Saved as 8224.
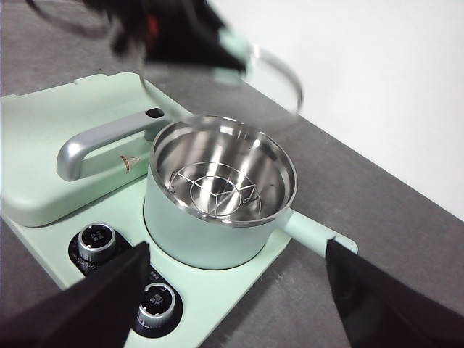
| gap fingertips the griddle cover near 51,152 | 30.7 centimetres |
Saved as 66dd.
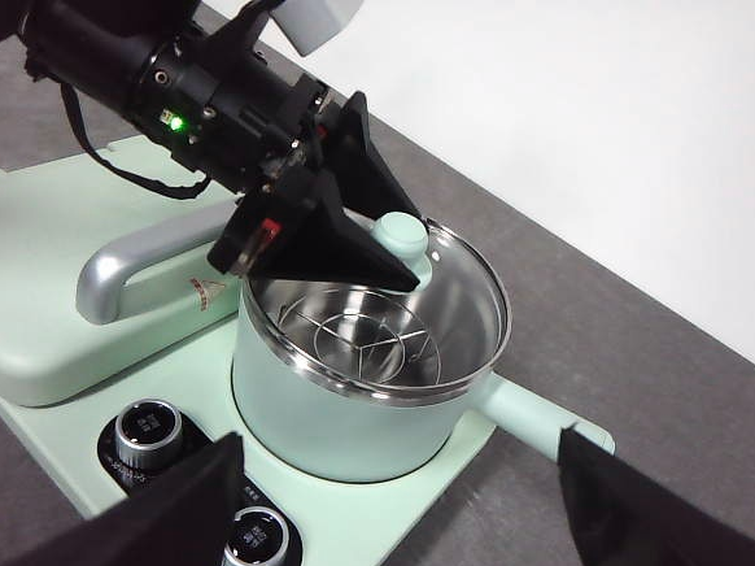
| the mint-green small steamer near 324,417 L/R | left |
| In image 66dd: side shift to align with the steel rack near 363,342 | 2.6 centimetres to the left |
